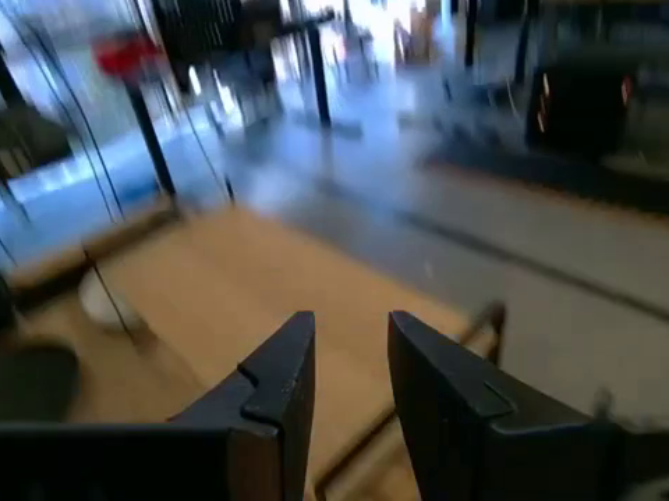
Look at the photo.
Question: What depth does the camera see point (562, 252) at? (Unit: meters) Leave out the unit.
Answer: 2.036

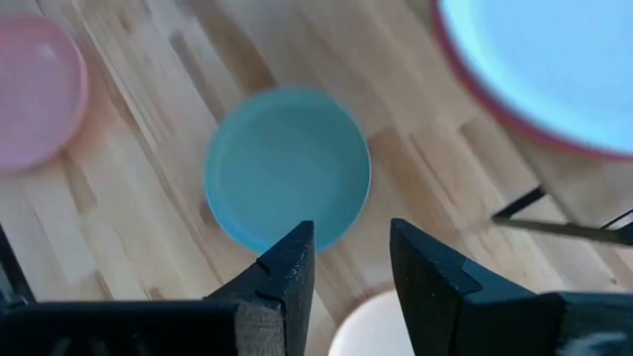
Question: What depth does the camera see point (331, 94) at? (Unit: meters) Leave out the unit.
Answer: 0.370

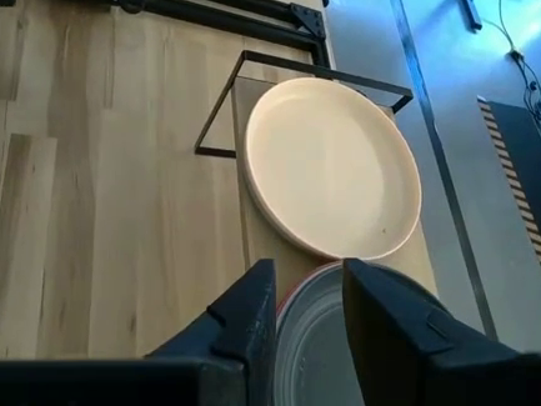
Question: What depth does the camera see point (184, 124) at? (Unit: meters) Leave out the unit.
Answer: 0.527

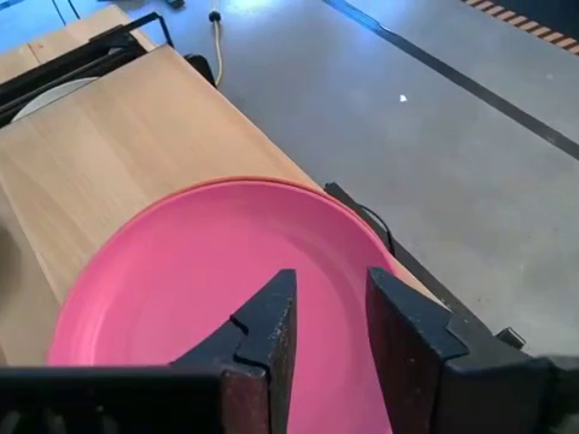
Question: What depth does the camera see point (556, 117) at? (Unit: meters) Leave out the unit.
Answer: 1.631

